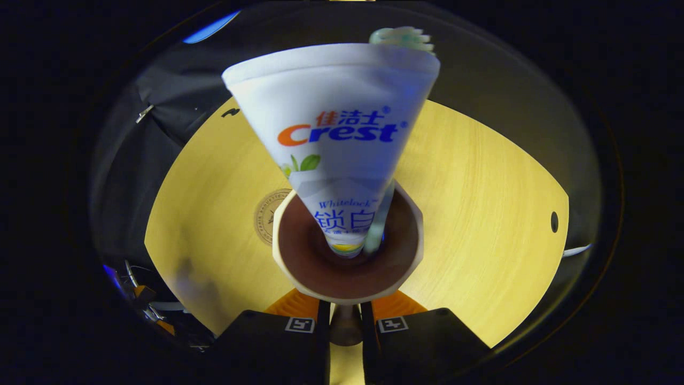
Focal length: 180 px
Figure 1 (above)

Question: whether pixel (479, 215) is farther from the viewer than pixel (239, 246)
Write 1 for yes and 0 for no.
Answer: 0

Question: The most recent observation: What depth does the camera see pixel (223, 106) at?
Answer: Around 15.4in.

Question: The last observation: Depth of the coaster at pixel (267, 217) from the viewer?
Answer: Around 9.2in.

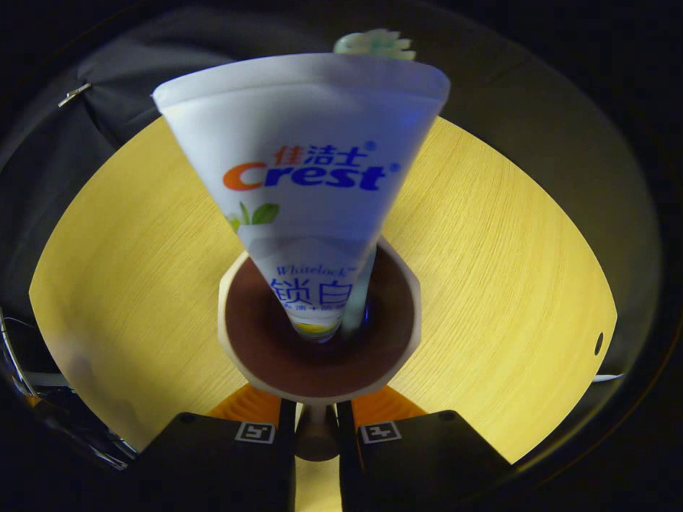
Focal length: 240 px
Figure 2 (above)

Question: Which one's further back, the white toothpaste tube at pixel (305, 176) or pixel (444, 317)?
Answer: Pixel (444, 317).

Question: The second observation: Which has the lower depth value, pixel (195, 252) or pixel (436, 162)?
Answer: Pixel (195, 252).

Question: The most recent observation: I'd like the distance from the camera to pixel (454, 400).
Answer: Around 6.4in.

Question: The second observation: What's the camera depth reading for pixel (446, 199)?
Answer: Around 9.1in.

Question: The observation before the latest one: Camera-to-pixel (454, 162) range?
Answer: Around 8.9in.

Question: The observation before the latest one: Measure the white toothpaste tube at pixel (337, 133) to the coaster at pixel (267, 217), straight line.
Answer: Around 9.0in.

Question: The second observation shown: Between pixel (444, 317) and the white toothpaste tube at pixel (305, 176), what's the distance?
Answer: Around 7.7in.

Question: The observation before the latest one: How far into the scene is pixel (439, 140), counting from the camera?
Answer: Around 9.5in.

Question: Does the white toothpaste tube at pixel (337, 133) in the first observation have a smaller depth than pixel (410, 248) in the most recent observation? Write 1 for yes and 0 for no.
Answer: 1

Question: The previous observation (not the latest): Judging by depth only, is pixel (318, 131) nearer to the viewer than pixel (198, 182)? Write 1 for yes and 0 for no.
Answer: 1

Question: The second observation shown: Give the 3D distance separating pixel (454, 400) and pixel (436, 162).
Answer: Around 11.8in.

